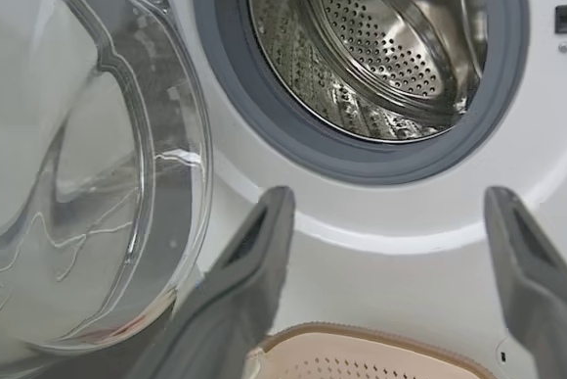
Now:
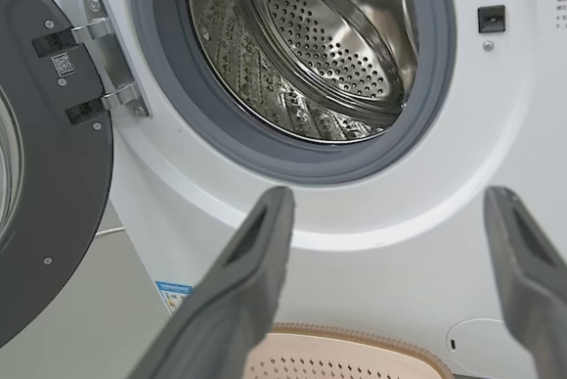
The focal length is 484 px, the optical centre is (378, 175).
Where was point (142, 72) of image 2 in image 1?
[200, 64]
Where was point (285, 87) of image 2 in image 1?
[336, 83]
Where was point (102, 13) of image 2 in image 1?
[164, 4]
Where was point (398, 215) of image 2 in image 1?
[453, 220]
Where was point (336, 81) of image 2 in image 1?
[387, 78]
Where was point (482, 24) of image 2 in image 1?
[559, 24]
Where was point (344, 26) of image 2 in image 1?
[398, 22]
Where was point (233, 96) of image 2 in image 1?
[286, 90]
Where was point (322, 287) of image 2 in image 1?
[374, 290]
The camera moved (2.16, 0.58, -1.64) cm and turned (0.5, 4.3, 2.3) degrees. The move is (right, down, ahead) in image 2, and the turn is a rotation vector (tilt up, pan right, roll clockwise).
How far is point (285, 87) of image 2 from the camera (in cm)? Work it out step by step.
In image 1: (336, 83)
Lens distortion: small
Corrected for the turn = (336, 83) rotated by (-0.5, -4.3, -2.3) degrees = (296, 89)
Parallax in x = 296 − 285 = 11 px
Pixels from centre = 296 − 378 = -82 px
Depth = (focal length × move right − pixels from centre × move ahead) ÷ parallax = (484 × 2.16 − (-82) × (-1.64)) ÷ 11 = (1045.44 − 134.48) ÷ 11 = 910.96 ÷ 11 = 82.8 cm
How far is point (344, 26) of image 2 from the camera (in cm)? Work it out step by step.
In image 1: (398, 22)
Lens distortion: small
Corrected for the turn = (398, 22) rotated by (-0.5, -4.3, -2.3) degrees = (356, 27)
Parallax in x = 356 − 344 = 12 px
Pixels from centre = 356 − 378 = -22 px
Depth = (focal length × move right − pixels from centre × move ahead) ÷ parallax = (484 × 2.16 − (-22) × (-1.64)) ÷ 12 = (1045.44 − 36.08) ÷ 12 = 1009.36 ÷ 12 = 84.1 cm
